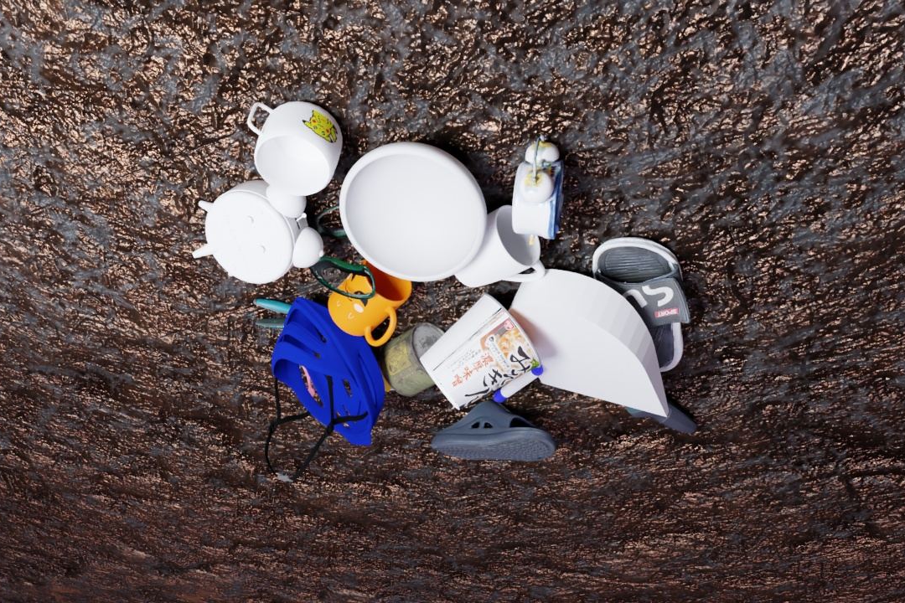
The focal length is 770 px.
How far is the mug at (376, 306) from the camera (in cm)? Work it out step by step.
Opposite edges: (381, 271), (352, 335)
Actual span across the view: about 9.6 cm
Apparent span = sqrt((381 - 352)^2 + (335 - 271)^2) = 70 px
Depth = focal length * actual span / apparent span = 770 * 9.6 / 70 = 105.6 cm
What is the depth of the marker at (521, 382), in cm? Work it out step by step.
Opposite edges: (493, 400), (543, 366)
Actual span across the view: about 9.2 cm
Apparent span = sqrt((543 - 493)^2 + (400 - 366)^2) = 60 px
Depth = focal length * actual span / apparent span = 770 * 9.2 / 60 = 118.1 cm
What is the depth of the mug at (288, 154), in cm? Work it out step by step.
Opposite edges: (254, 149), (341, 148)
Actual span across the view: about 10.0 cm
Apparent span = sqrt((341 - 254)^2 + (149 - 148)^2) = 87 px
Depth = focal length * actual span / apparent span = 770 * 10.0 / 87 = 88.5 cm
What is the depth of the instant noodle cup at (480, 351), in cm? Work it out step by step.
Opposite edges: (439, 389), (519, 324)
Actual span across the view: about 13.7 cm
Apparent span = sqrt((519 - 439)^2 + (389 - 324)^2) = 103 px
Depth = focal length * actual span / apparent span = 770 * 13.7 / 103 = 102.4 cm
